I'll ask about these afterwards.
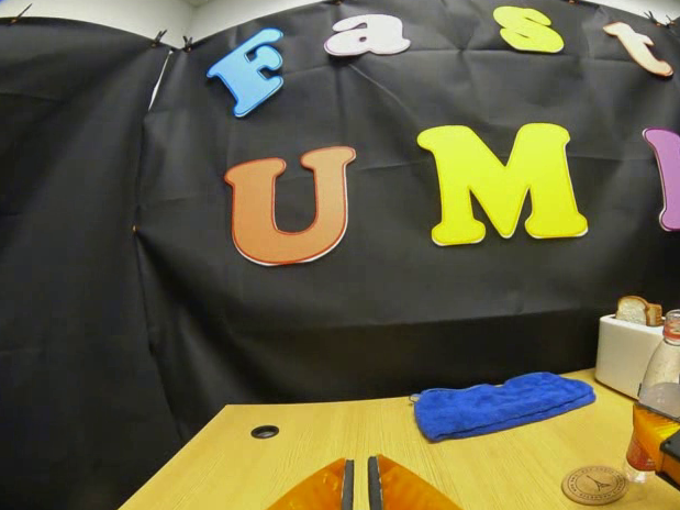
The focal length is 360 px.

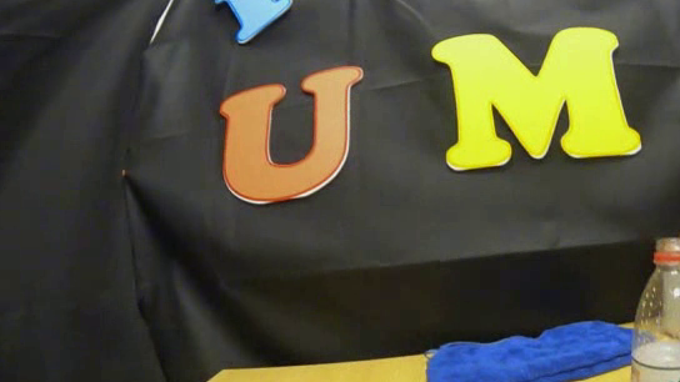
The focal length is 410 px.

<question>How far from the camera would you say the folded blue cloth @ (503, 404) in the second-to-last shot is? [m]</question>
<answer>0.492 m</answer>
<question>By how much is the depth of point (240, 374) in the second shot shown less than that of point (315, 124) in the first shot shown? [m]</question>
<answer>0.119 m</answer>
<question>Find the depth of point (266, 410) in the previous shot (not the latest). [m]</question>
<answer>0.635 m</answer>
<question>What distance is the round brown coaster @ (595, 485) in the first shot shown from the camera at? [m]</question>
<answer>0.240 m</answer>
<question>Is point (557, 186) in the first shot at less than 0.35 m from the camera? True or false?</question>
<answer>false</answer>
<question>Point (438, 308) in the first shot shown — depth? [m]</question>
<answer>0.645 m</answer>
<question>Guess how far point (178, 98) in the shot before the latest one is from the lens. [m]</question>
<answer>0.846 m</answer>
